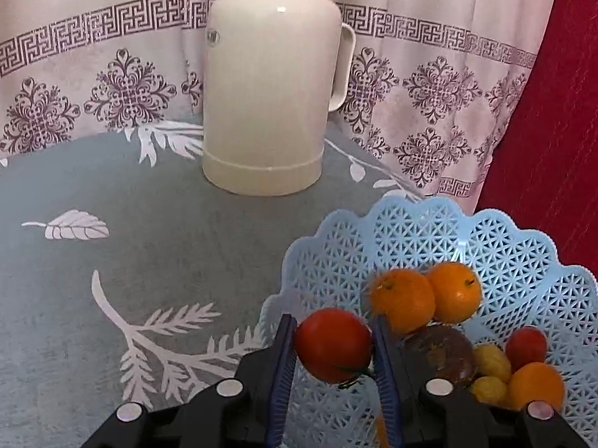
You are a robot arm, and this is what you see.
> Does the red tomato at (333,345) miss out on being the less distant of it and the cream thermos flask from the lens?
(1) yes
(2) no
(2) no
> After a horizontal mirror of the image, is the cream thermos flask found to the left or right of the brown fruit at (441,352)?
(1) right
(2) left
(1) right
> If this photo were turned upside down, would the cream thermos flask show up to the left or right of the small red fruit at (526,345)?
(1) left
(2) right
(2) right
> If a cursor moved straight across the picture from right to left, would it pass the small red fruit at (526,345) before the red tomato at (333,345)?
(1) no
(2) yes
(2) yes
> Of the statements the red tomato at (333,345) is nearer or the brown fruit at (441,352) is nearer, regarding closeness to the lens, which one holds?
(1) the red tomato is nearer
(2) the brown fruit is nearer
(1) the red tomato is nearer
